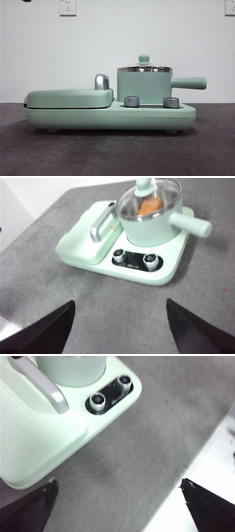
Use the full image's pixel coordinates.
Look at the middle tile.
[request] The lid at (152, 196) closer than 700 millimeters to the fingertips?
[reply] Yes
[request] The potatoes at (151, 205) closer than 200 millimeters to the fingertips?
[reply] No
